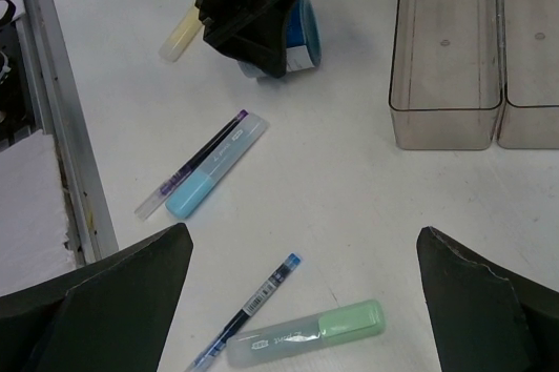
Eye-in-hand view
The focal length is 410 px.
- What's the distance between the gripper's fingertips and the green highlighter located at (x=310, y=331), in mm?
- The gap from the gripper tips to the green highlighter located at (x=310, y=331) is around 165 millimetres.
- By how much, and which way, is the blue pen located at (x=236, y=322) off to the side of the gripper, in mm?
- To be in line with the blue pen located at (x=236, y=322), the fingertips should slide 59 millimetres left.
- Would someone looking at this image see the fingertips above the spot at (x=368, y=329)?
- Yes.
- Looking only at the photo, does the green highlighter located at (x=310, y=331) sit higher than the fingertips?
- No.
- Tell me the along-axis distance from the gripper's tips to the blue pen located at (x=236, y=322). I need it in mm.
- Along the gripper's pointing direction, the blue pen located at (x=236, y=322) lies ahead of the fingertips by 40 millimetres.
